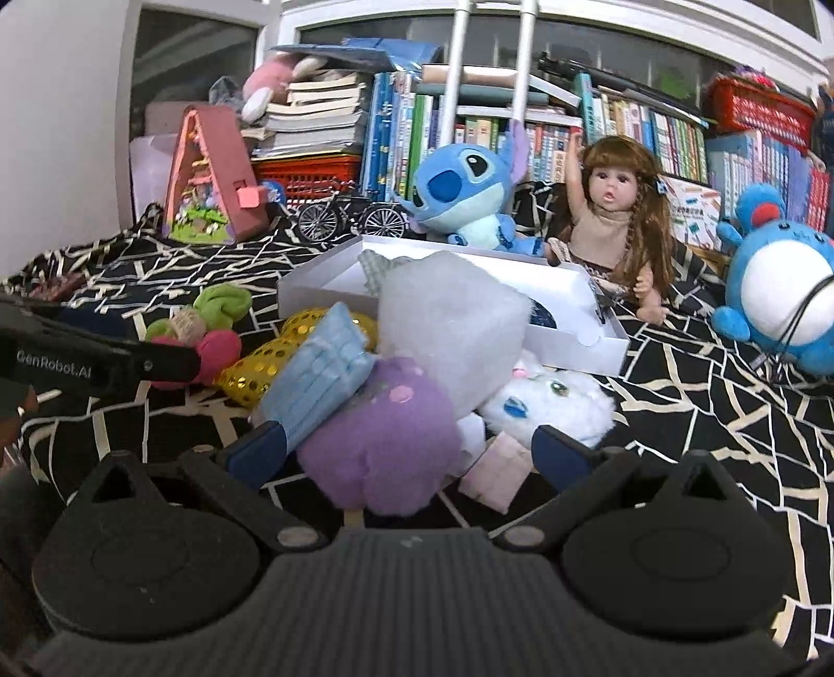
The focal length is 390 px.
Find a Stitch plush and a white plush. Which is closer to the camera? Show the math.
Stitch plush: at (464, 184), depth ≈ 47.8 cm
White plush: at (447, 316), depth ≈ 17.0 cm
Compare the depths: 17.0 < 47.8
Closer: white plush
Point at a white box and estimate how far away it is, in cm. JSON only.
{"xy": [583, 344], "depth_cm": 28.1}
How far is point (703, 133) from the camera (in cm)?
48.7
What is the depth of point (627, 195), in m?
0.416
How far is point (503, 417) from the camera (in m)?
0.203
